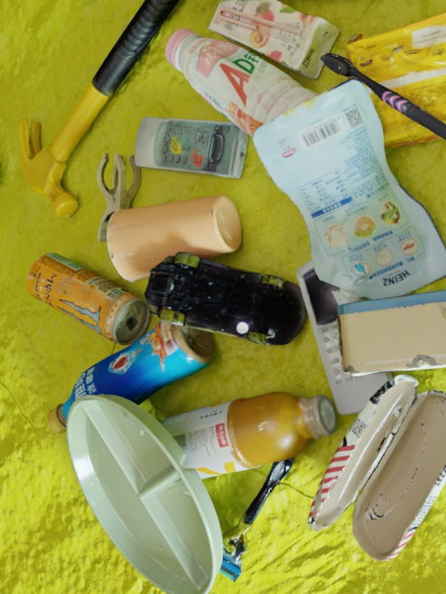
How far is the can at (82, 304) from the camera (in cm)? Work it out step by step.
Edge pixels: (30, 267), (146, 330)
True span ≈ 14.7 cm
Span in the image = √((146 − 30)² + (330 − 267)²) = 132 px
Focal length ≈ 760 px
Distance from the camera = focal length × true span ÷ span in the image = 760 × 14.7 ÷ 132 = 84.6 cm
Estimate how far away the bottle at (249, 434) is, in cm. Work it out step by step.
Edge pixels: (182, 450), (335, 411)
True span ≈ 15.3 cm
Span in the image = √((335 − 182)² + (450 − 411)²) = 158 px
Distance from the camera = focal length × true span ÷ span in the image = 760 × 15.3 ÷ 158 = 73.6 cm
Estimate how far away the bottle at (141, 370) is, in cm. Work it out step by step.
Edge pixels: (49, 424), (211, 333)
True span ≈ 20.0 cm
Span in the image = √((211 − 49)² + (424 − 333)²) = 186 px
Distance from the camera = focal length × true span ÷ span in the image = 760 × 20.0 ÷ 186 = 81.7 cm
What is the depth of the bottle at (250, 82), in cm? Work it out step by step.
Edge pixels: (171, 35), (283, 113)
True span ≈ 13.4 cm
Span in the image = √((283 − 171)² + (113 − 35)²) = 136 px
Distance from the camera = focal length × true span ÷ span in the image = 760 × 13.4 ÷ 136 = 74.9 cm
